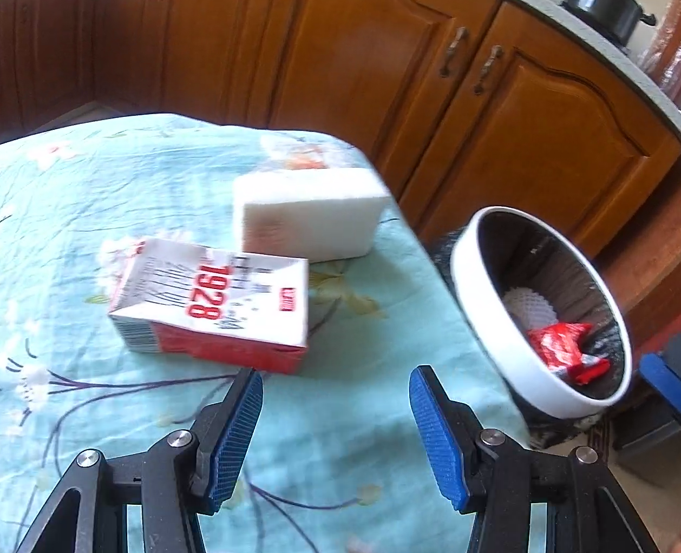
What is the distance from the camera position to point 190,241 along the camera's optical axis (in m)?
0.197

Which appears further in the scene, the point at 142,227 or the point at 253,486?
the point at 142,227

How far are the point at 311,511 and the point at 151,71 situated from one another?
1.273 metres

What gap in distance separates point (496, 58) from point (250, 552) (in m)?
0.746

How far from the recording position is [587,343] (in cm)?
27.1

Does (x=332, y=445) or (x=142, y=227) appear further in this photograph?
(x=142, y=227)

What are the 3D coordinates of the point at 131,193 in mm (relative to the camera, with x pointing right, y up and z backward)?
(-152, 62, -207)

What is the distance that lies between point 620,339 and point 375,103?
65.4 centimetres

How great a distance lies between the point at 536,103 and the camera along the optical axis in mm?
514

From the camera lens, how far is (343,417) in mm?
156

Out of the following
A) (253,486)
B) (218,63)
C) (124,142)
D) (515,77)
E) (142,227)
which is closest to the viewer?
(253,486)

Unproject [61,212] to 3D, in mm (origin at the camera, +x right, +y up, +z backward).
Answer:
(-199, 49, -177)

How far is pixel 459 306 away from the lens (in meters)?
0.229

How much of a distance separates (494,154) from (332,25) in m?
0.451

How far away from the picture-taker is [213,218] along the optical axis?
0.214 m

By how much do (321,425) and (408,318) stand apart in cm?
8.8

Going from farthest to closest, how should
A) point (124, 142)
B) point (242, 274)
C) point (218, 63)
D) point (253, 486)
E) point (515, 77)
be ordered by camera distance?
point (218, 63)
point (515, 77)
point (124, 142)
point (242, 274)
point (253, 486)

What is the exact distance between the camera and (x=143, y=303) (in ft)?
0.424

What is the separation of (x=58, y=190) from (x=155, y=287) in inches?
6.43

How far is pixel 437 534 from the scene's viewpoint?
0.124m

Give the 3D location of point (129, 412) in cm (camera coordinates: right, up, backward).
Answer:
(-9.8, -6.2, -12.5)

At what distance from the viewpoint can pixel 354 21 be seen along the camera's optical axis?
569 millimetres

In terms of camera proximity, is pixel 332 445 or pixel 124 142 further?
pixel 124 142
